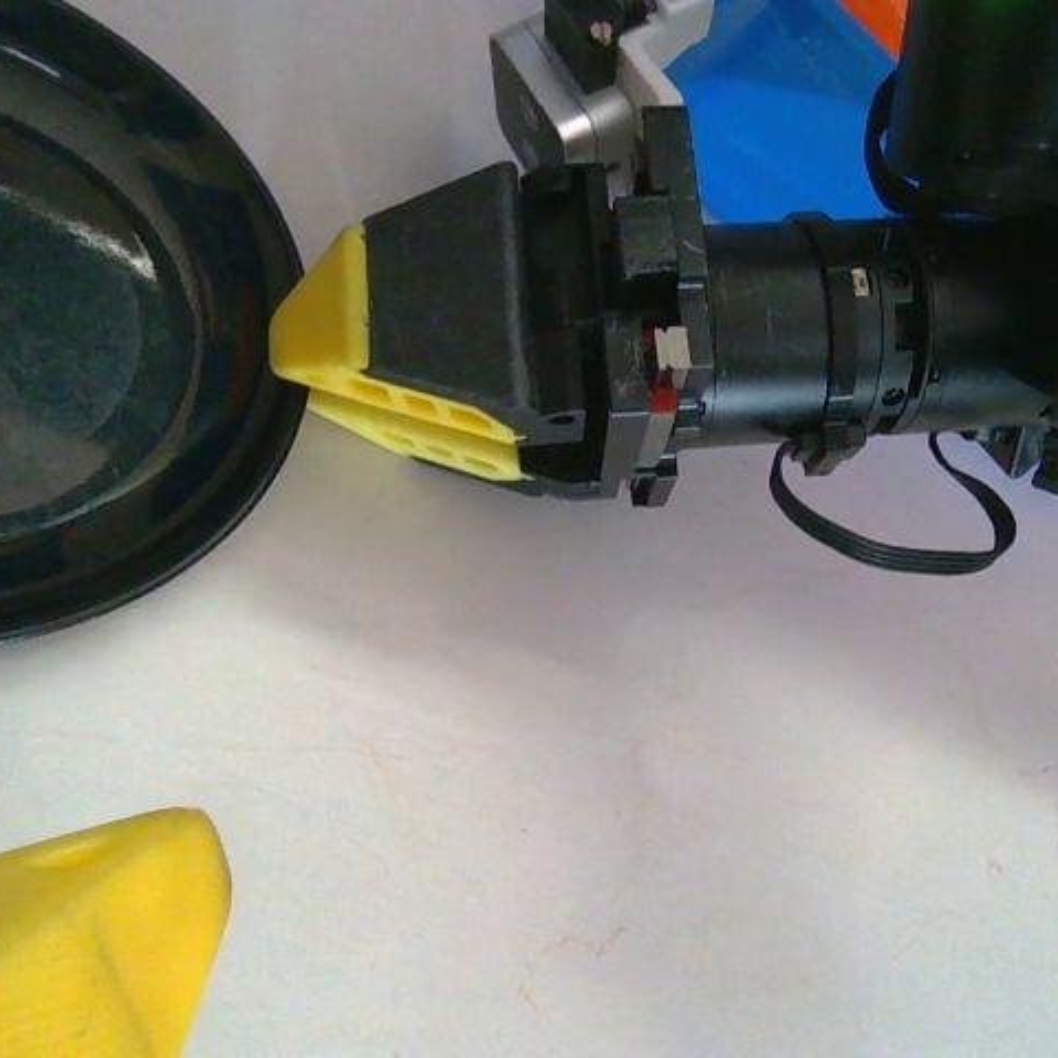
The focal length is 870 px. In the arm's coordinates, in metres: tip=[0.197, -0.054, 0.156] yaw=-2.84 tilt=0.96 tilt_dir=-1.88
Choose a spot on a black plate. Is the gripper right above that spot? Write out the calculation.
Black plate: at (69, 329)
Going straight down, the gripper lands at: (270, 815)
Offset right in the image ≈ -0.056 m
Offset up in the image ≈ 0.102 m
Image right, in the arm's axes = (cos(yaw), sin(yaw)) = (cos(-2.84), sin(-2.84)) = (-0.955, -0.297)
Image up, in the arm's axes = (-sin(yaw), cos(yaw)) = (0.297, -0.955)
Move = offset right · image right + offset up · image up = -0.056 · (-0.955, -0.297) + 0.102 · (0.297, -0.955) = (0.084, -0.081) m
Goal = tip + move = (0.197, -0.054) + (0.084, -0.081) = (0.281, -0.135) m
Length of the move = √(0.084² + (-0.081)²) = 0.117 m
Lined up (within 0.02 m)? 0.117 ≥ 0.02, so no
